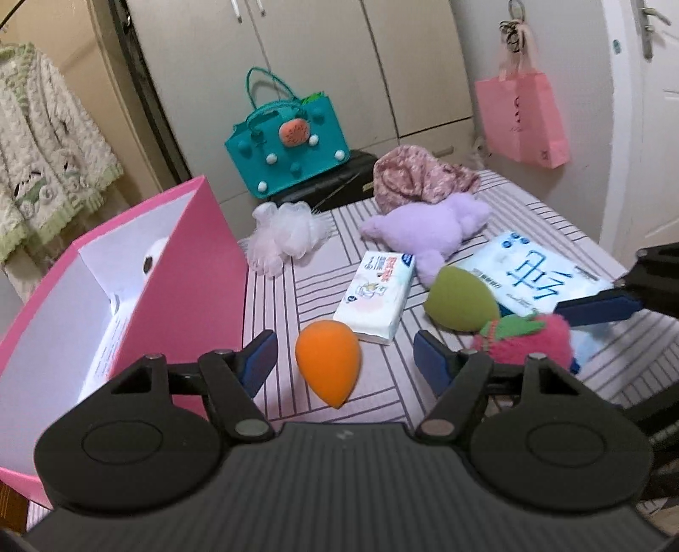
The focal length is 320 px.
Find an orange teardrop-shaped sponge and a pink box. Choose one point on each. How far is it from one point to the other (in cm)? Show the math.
Orange teardrop-shaped sponge: at (326, 349), depth ~ 17.4 cm
Pink box: at (95, 315), depth ~ 28.5 cm
Gap across the image ~ 28.0 cm
Depth gap = 28.5 - 17.4 = 11.1 cm
Distance = sqrt(gap across the image**2 + depth gap**2) = sqrt(28.0**2 + 11.1**2) = 30.1 cm
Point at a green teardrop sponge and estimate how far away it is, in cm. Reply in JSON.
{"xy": [461, 303], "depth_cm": 18.5}
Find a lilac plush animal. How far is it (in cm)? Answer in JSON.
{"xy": [425, 230], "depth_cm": 24.8}
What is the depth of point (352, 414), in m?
0.171
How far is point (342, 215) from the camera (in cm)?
36.4
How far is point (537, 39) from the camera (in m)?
0.566
